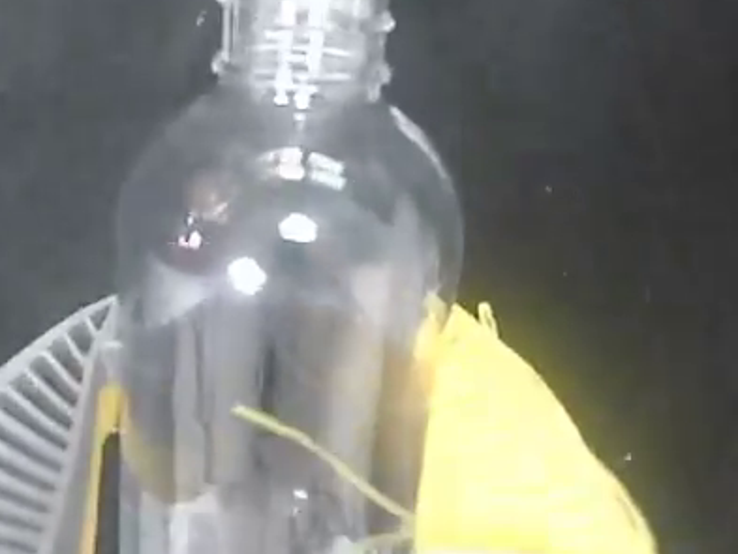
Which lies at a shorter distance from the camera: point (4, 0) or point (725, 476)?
Point (4, 0)
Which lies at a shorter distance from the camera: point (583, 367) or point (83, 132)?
Point (83, 132)
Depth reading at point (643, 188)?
142 mm
